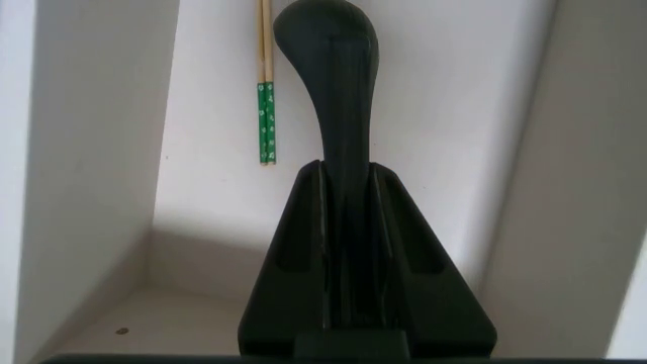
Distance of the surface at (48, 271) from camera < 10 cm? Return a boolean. false
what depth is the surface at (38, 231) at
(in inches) Depth: 7.5 in.
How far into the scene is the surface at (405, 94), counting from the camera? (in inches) Estimated at 11.8 in.
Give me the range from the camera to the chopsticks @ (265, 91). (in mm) It's 303 mm away.
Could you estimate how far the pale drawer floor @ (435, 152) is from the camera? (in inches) Close to 12.0 in.
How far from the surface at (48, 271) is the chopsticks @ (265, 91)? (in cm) Estimated: 20.7 cm.
